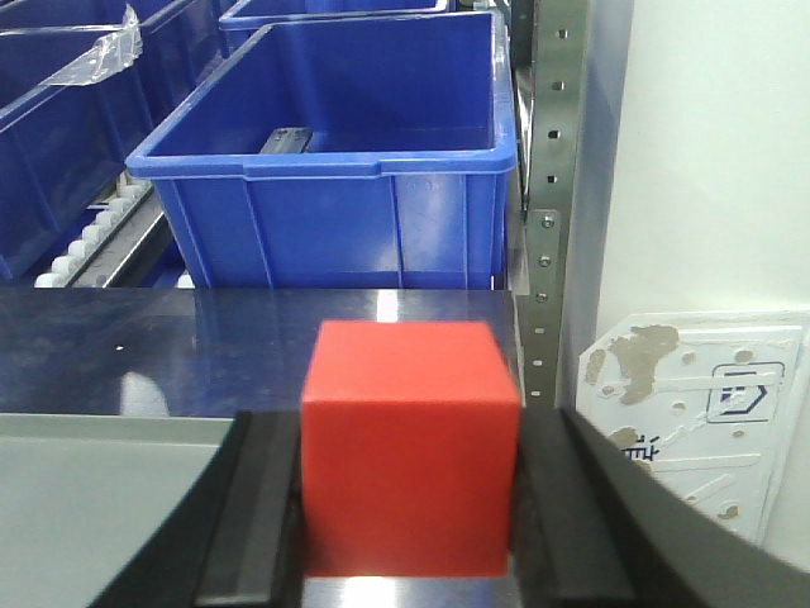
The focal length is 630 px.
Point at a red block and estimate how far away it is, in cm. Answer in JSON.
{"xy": [408, 443], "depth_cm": 9.4}
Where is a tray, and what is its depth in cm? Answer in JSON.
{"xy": [103, 500], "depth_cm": 38.2}
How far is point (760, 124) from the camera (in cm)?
70.6
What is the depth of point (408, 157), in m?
0.509
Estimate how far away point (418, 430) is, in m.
0.093
